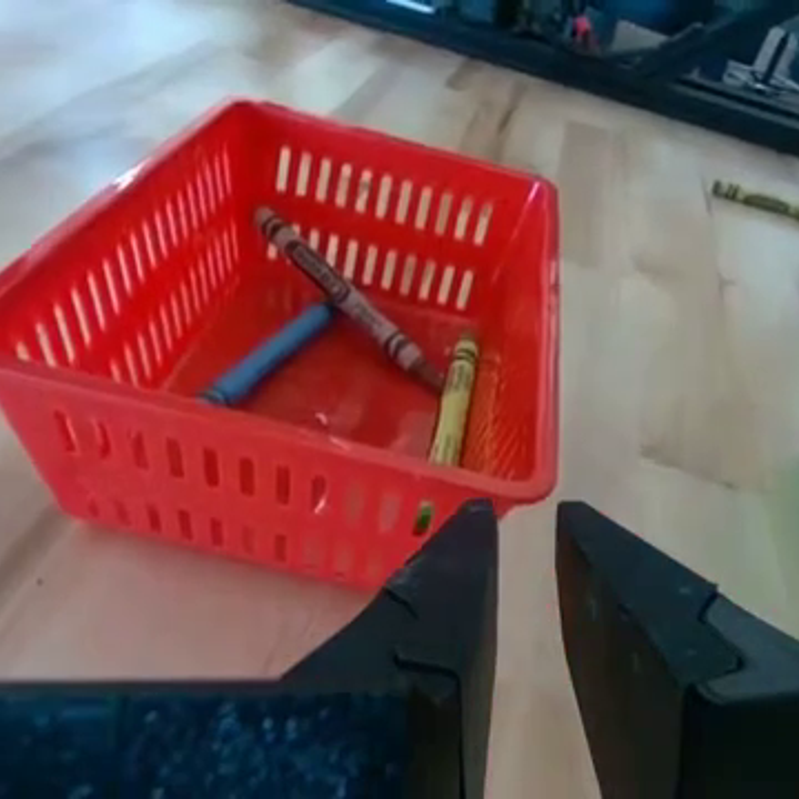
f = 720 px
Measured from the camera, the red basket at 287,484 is 0.141 meters away.
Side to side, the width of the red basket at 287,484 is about 0.113 meters.
